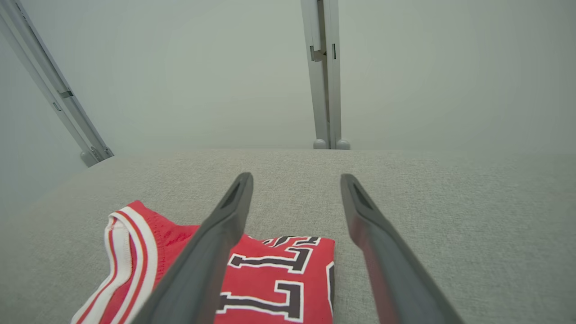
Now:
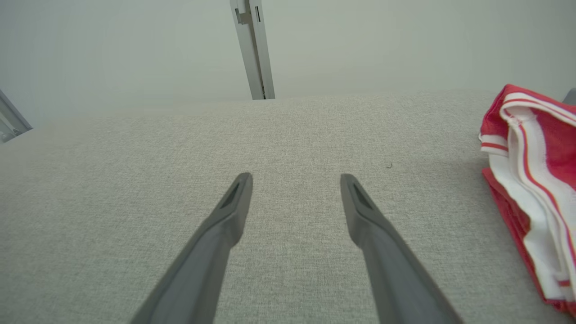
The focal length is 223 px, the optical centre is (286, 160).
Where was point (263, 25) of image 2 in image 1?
[338, 63]
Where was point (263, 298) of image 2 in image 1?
out of view
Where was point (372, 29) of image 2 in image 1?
[470, 69]
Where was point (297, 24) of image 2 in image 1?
[378, 62]
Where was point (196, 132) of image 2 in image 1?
[274, 200]
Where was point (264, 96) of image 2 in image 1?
[330, 135]
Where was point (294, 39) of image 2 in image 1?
[372, 78]
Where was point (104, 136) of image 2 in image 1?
[172, 187]
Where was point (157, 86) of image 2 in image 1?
[222, 119]
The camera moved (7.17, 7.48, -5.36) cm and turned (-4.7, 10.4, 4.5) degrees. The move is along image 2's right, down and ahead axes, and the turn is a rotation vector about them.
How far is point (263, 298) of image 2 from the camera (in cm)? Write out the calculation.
In image 1: out of view, so can't triangulate
Estimated depth ≈ 15.0 cm
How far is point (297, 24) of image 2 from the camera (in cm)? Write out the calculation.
In image 1: (378, 62)
Lens distortion: small
Without the rotation = (378, 62) rotated by (4.7, -10.4, -4.5) degrees = (328, 40)
Parallax in x = 328 − 297 = 31 px
Pixels from centre = 328 − 286 = 42 px
Depth = (focal length × move right − pixels from centre × move ahead) / parallax = (223 × 7.17 − 42 × (-5.36)) / 31 = (1598.91 − (-225.12)) / 31 = 1824.03 / 31 = 58.8 cm
